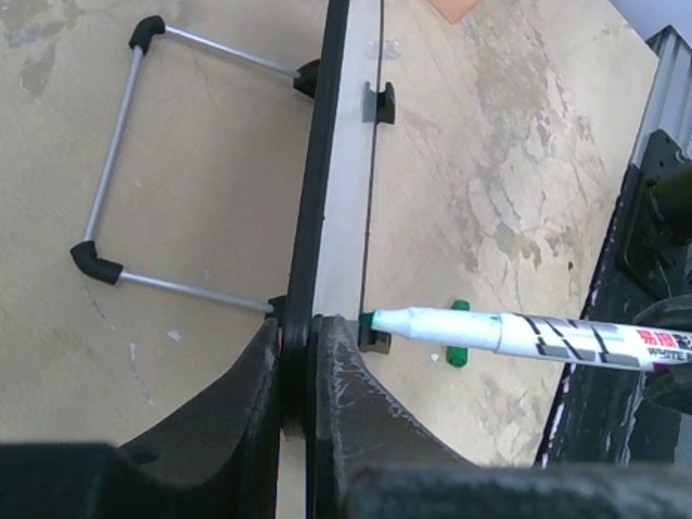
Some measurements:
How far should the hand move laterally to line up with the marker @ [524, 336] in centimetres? right by 4.9 cm
